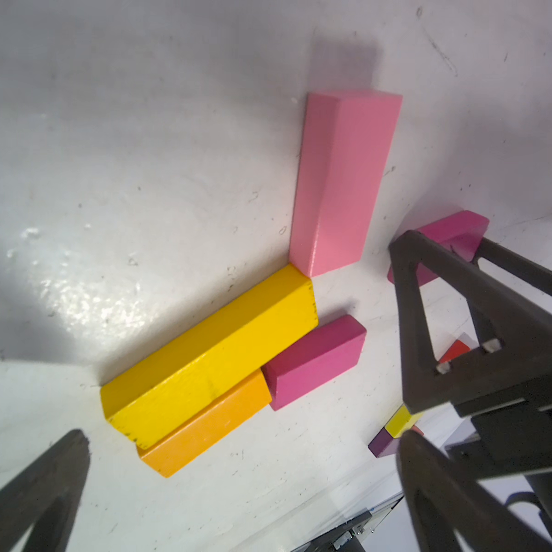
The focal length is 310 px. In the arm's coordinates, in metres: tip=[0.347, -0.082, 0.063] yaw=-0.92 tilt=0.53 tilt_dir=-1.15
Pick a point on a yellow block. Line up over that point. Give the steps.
Yellow block: at (163, 392)
Spot straight below the gripper: (205, 370)
Offset right in the picture ≈ -0.016 m
Offset up in the picture ≈ -0.001 m
Picture right, in the arm's axes = (cos(yaw), sin(yaw)) = (cos(-0.92), sin(-0.92)) = (0.606, -0.796)
Picture up, in the arm's axes = (-sin(yaw), cos(yaw)) = (0.796, 0.606)
Move = offset right · picture right + offset up · picture up = -0.016 · (0.606, -0.796) + (-0.001) · (0.796, 0.606) = (-0.010, 0.012) m
New position = tip + move = (0.347, -0.082) + (-0.010, 0.012) = (0.337, -0.070) m
Length of the move = √((-0.010)² + 0.012²) = 0.016 m
Lined up before the move (within 0.02 m)? 0.016 < 0.02, so yes
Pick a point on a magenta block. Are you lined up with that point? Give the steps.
Magenta block: at (460, 231)
Spot straight below the gripper: (205, 370)
Offset right in the picture ≈ 0.156 m
Offset up in the picture ≈ 0.017 m
Picture right, in the arm's axes = (cos(yaw), sin(yaw)) = (cos(-0.92), sin(-0.92)) = (0.606, -0.796)
Picture up, in the arm's axes = (-sin(yaw), cos(yaw)) = (0.796, 0.606)
Move = offset right · picture right + offset up · picture up = 0.156 · (0.606, -0.796) + 0.017 · (0.796, 0.606) = (0.108, -0.114) m
New position = tip + move = (0.347, -0.082) + (0.108, -0.114) = (0.455, -0.196) m
Length of the move = √(0.108² + (-0.114)²) = 0.157 m
Lined up (within 0.02 m)? 0.157 ≥ 0.02, so no
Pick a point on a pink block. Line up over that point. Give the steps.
Pink block: at (353, 117)
Spot straight below the gripper: (205, 370)
Offset right in the picture ≈ 0.053 m
Offset up in the picture ≈ 0.080 m
Picture right, in the arm's axes = (cos(yaw), sin(yaw)) = (cos(-0.92), sin(-0.92)) = (0.606, -0.796)
Picture up, in the arm's axes = (-sin(yaw), cos(yaw)) = (0.796, 0.606)
Move = offset right · picture right + offset up · picture up = 0.053 · (0.606, -0.796) + 0.080 · (0.796, 0.606) = (0.096, 0.006) m
New position = tip + move = (0.347, -0.082) + (0.096, 0.006) = (0.443, -0.076) m
Length of the move = √(0.096² + 0.006²) = 0.096 m
Lined up before the move (within 0.02 m)? 0.096 ≥ 0.02, so no
